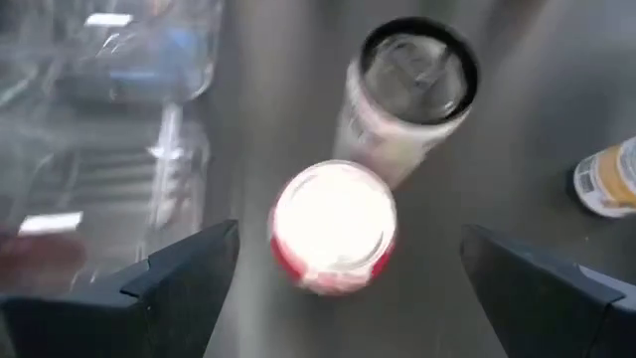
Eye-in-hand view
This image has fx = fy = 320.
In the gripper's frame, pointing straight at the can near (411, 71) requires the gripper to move up.
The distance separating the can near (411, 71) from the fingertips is 81 mm.
